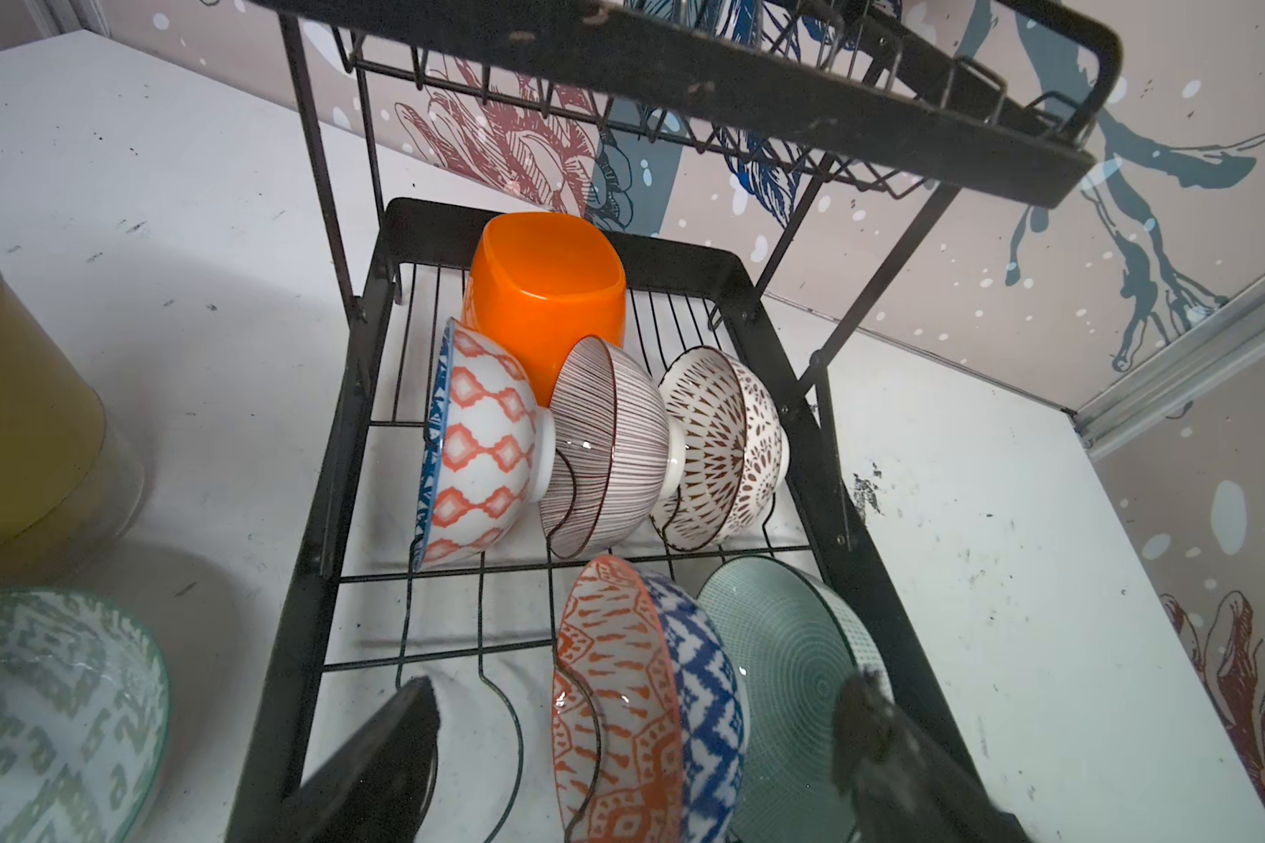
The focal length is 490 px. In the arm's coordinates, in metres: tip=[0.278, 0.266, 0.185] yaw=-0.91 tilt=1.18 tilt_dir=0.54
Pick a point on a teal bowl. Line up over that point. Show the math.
Teal bowl: pixel (788, 670)
Where the gripper would land: (532, 792)
Gap right in the picture ~ 0.103 m
Gap up in the picture ~ 0.038 m
Picture right, in the arm's axes = (cos(yaw), sin(yaw)) = (cos(-0.91), sin(-0.91)) = (0.614, -0.790)
Picture up, in the arm's axes = (-sin(yaw), cos(yaw)) = (0.790, 0.614)
Move = gap right * picture right + gap up * picture up = 0.103 * (0.614, -0.790) + 0.038 * (0.790, 0.614) = (0.093, -0.058) m
Goal = tip + move = (0.278, 0.266) + (0.093, -0.058) = (0.371, 0.208) m
Length of the move = sqrt(0.093**2 + (-0.058)**2) = 0.110 m
Lined up before the move (within 0.02 m)? 0.110 >= 0.02, so no
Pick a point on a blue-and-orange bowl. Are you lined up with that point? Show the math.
Blue-and-orange bowl: pixel (617, 754)
Where the gripper would land: (532, 792)
Gap right in the picture ~ 0.037 m
Gap up in the picture ~ 0.013 m
Picture right, in the arm's axes = (cos(yaw), sin(yaw)) = (cos(-0.91), sin(-0.91)) = (0.614, -0.790)
Picture up, in the arm's axes = (-sin(yaw), cos(yaw)) = (0.790, 0.614)
Move = gap right * picture right + gap up * picture up = 0.037 * (0.614, -0.790) + 0.013 * (0.790, 0.614) = (0.033, -0.021) m
Goal = tip + move = (0.278, 0.266) + (0.033, -0.021) = (0.311, 0.245) m
Length of the move = sqrt(0.033**2 + (-0.021)**2) = 0.039 m
Lined up (within 0.02 m)? 0.039 >= 0.02, so no
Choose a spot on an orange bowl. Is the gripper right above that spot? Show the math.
Orange bowl: pixel (545, 298)
Where the gripper would land: (532, 792)
Gap right in the picture ~ -0.029 m, ignoring height (the point only appears right of the landing spot because of the viewpoint)
Gap up in the picture ~ 0.207 m
Picture right, in the arm's axes = (cos(yaw), sin(yaw)) = (cos(-0.91), sin(-0.91)) = (0.614, -0.790)
Picture up, in the arm's axes = (-sin(yaw), cos(yaw)) = (0.790, 0.614)
Move = gap right * picture right + gap up * picture up = -0.029 * (0.614, -0.790) + 0.207 * (0.790, 0.614) = (0.146, 0.150) m
Goal = tip + move = (0.278, 0.266) + (0.146, 0.150) = (0.424, 0.416) m
Length of the move = sqrt(0.146**2 + 0.150**2) = 0.209 m
Lined up (within 0.02 m)? 0.209 >= 0.02, so no
